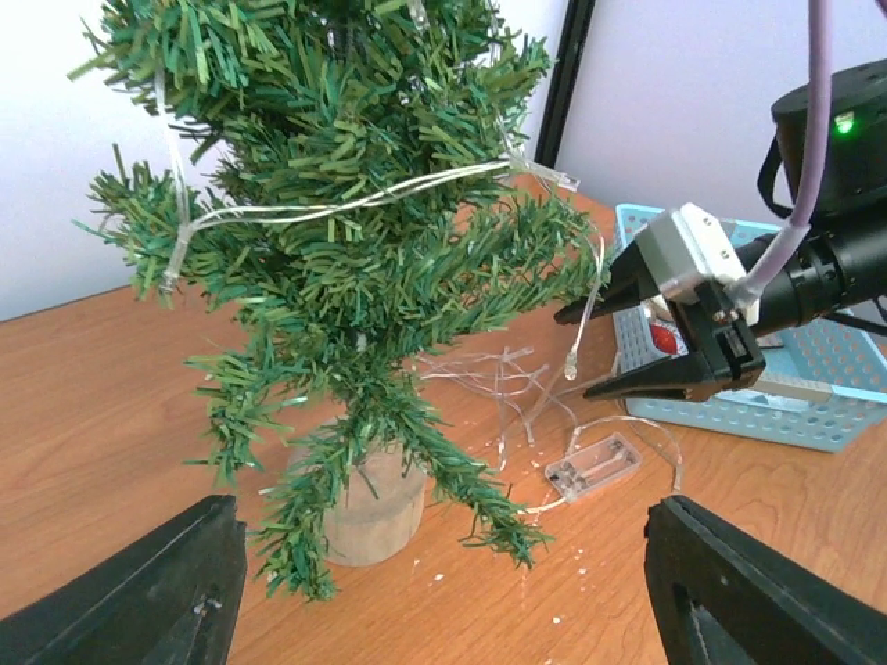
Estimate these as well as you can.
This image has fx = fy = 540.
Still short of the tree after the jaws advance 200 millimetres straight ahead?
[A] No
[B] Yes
A
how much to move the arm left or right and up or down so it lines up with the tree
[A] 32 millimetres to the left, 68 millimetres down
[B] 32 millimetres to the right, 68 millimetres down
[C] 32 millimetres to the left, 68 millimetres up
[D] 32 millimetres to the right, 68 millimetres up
C
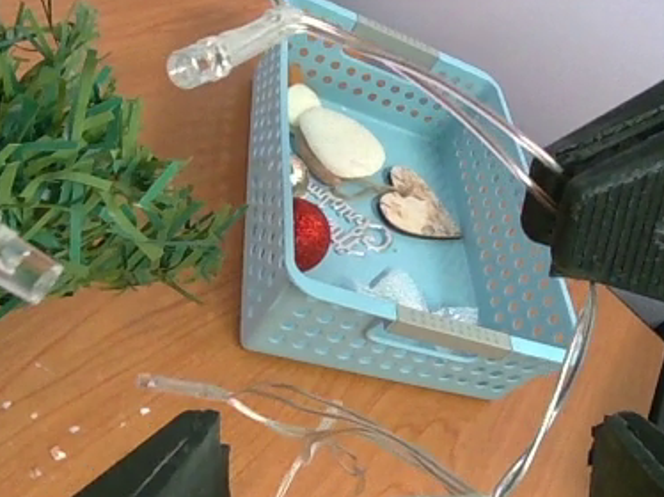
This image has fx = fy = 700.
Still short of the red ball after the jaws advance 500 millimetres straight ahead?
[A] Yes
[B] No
B
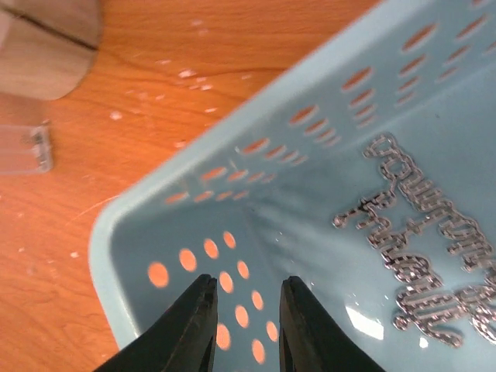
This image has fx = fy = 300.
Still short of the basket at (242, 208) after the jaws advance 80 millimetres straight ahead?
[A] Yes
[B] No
B
